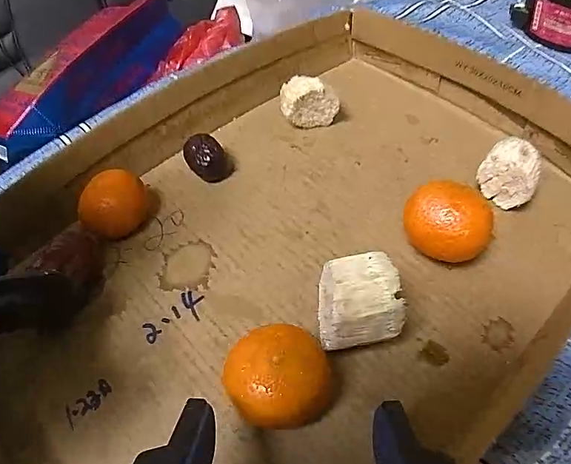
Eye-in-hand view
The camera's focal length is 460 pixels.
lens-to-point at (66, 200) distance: 211 mm
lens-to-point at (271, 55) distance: 253 mm
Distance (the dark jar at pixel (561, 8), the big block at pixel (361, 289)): 311 mm
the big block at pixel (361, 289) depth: 140 mm
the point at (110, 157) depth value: 218 mm
